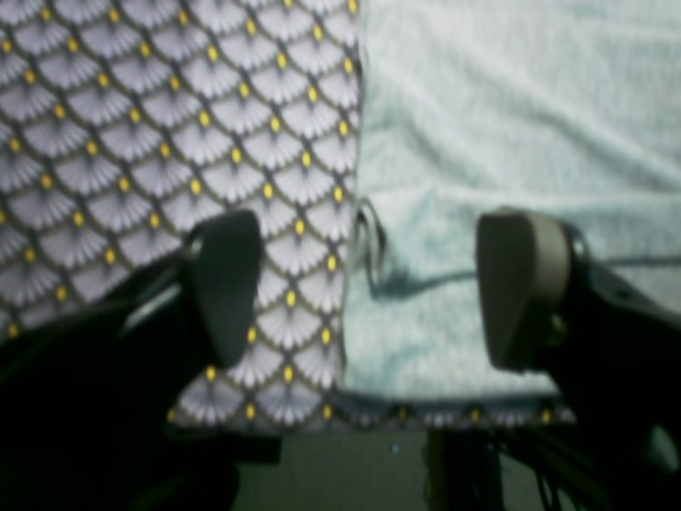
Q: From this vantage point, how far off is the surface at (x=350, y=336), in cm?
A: approximately 20.0 centimetres
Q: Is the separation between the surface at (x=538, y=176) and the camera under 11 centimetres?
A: no
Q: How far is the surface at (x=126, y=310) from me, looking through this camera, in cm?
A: approximately 7.1 centimetres
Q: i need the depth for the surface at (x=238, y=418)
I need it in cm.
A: approximately 20.5 centimetres
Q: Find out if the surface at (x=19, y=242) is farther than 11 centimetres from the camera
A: yes
